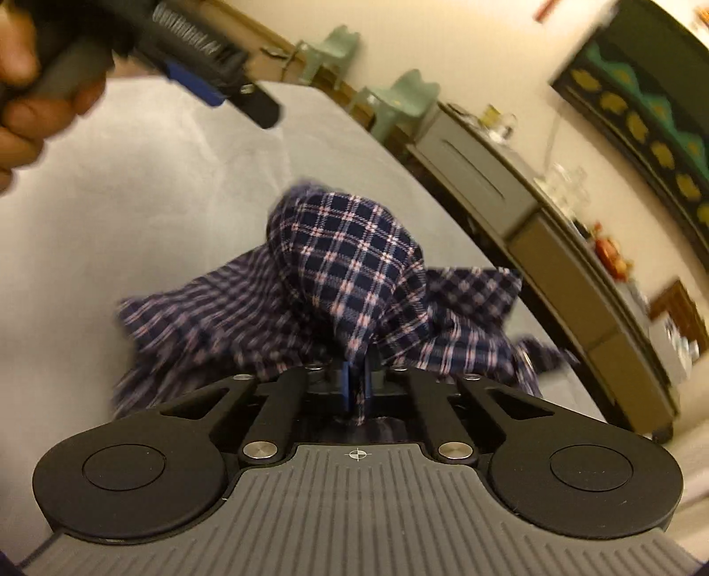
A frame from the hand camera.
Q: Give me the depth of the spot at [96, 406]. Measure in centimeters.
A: 15.0 centimeters
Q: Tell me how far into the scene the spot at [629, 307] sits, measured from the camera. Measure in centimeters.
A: 105.6 centimeters
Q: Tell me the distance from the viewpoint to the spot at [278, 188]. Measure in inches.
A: 14.0 inches
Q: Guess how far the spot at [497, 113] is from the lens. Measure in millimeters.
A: 1394 millimeters
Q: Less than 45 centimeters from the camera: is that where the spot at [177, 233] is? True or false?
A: true
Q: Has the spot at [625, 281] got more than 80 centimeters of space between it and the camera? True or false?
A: true
